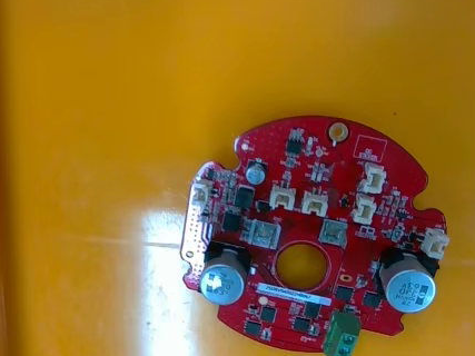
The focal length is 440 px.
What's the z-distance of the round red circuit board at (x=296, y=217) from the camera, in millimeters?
Maybe 155 mm.
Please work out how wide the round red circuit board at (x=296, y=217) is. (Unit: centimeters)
Just about 8.8 cm.
